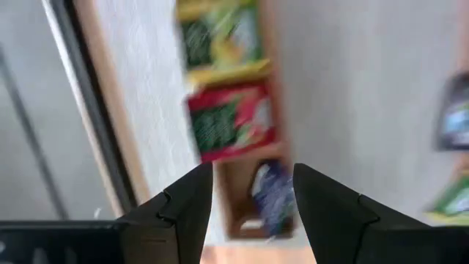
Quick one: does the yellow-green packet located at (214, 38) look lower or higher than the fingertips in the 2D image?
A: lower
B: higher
B
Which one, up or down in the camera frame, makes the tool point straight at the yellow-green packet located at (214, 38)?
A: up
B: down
A
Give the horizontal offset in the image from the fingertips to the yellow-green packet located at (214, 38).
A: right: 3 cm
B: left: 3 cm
B
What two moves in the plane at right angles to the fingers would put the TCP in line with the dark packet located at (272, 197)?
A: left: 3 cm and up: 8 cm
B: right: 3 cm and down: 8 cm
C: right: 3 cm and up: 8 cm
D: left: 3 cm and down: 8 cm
B
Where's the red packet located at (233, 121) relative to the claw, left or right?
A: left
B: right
A
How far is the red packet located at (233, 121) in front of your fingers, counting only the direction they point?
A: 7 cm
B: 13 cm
B
